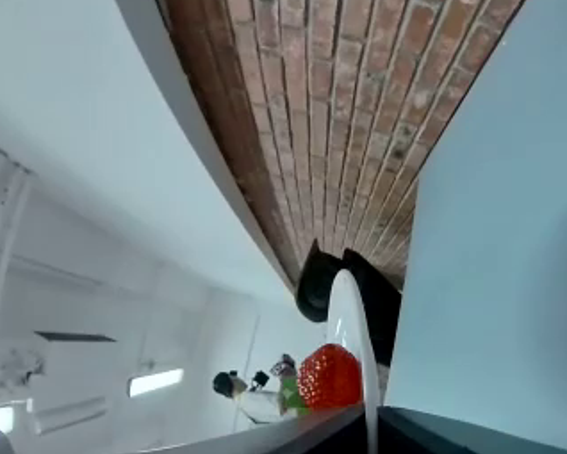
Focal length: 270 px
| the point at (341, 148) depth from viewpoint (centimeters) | 79 |
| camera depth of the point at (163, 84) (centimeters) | 68 |
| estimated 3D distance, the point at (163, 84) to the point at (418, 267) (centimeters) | 75 |
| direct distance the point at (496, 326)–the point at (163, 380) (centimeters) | 440 |
